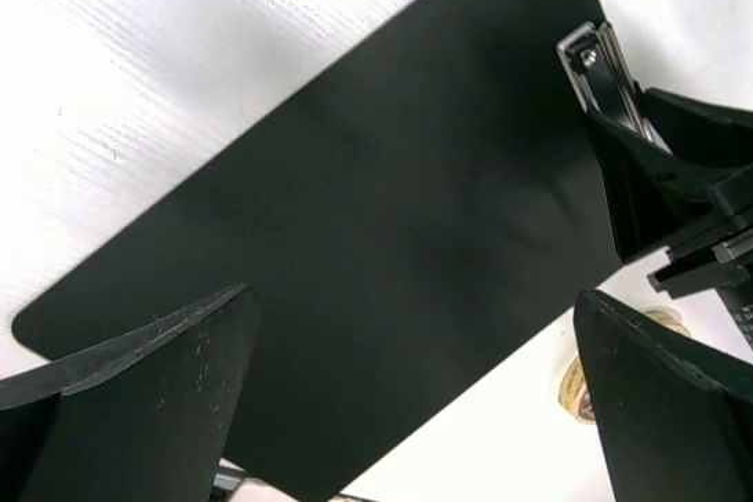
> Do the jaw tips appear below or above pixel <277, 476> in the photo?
Above
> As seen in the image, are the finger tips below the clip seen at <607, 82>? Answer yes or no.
Yes
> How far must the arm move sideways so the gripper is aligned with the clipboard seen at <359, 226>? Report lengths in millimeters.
Left by 33 mm
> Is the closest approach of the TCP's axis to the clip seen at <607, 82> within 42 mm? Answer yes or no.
No
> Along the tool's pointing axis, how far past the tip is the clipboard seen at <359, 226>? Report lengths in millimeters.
91 mm
